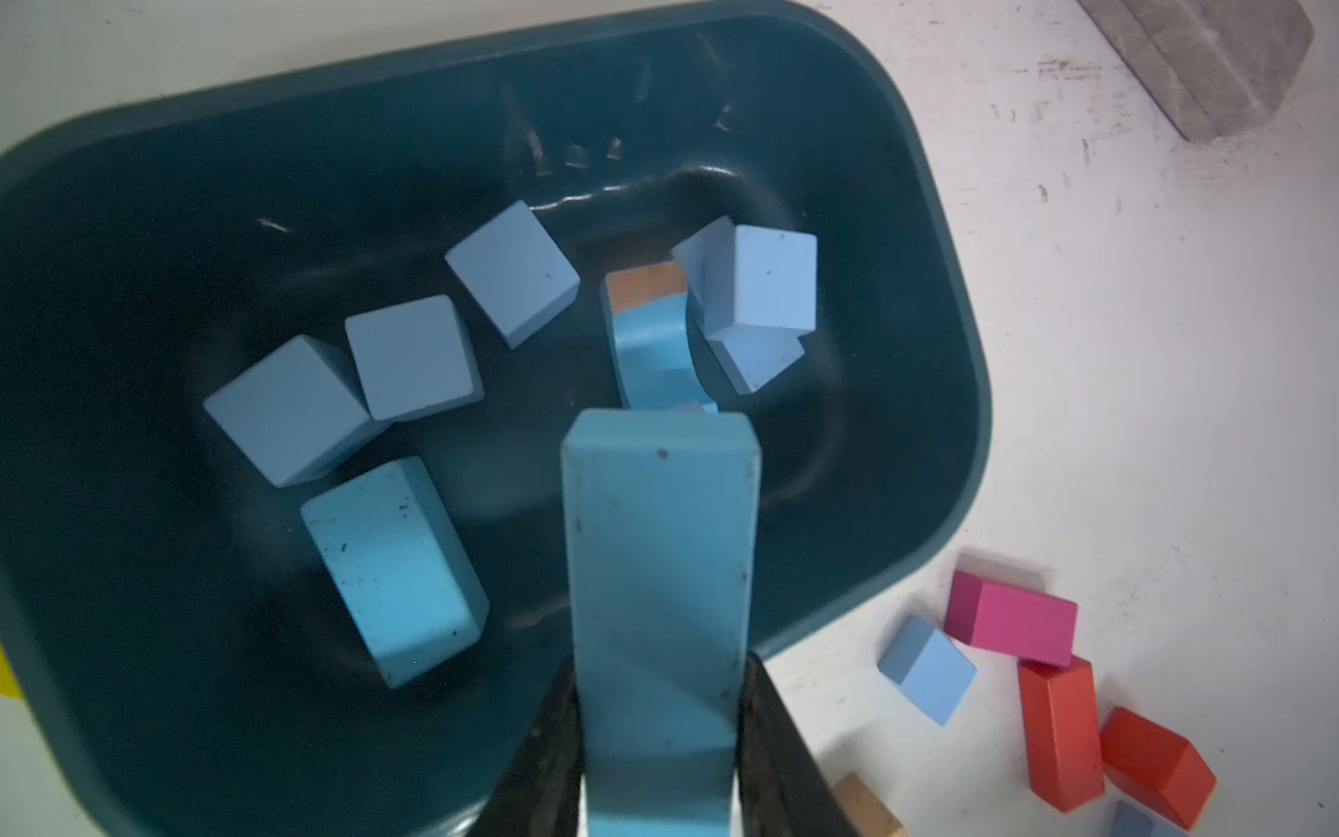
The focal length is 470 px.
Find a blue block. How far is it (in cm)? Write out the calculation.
Pixel: (379, 524)
Edges: (356, 478), (446, 659)
Apparent size = √((446 - 356)² + (659 - 478)²) = 202 px
True size ≈ 5.7 cm
Distance = focal length · true size / apparent size = 470 · 5.7 / 202 = 13.3 cm
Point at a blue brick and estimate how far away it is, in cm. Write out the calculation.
Pixel: (923, 664)
Edges: (906, 696), (951, 641)
Apparent size = √((951 - 906)² + (696 - 641)²) = 71 px
True size ≈ 3.0 cm
Distance = focal length · true size / apparent size = 470 · 3.0 / 71 = 19.9 cm
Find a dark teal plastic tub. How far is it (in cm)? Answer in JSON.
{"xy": [211, 222], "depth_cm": 12.3}
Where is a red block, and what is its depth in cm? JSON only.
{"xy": [1057, 692], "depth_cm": 22.0}
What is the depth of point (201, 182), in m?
0.113
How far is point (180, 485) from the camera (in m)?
0.132
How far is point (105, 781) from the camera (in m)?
0.095
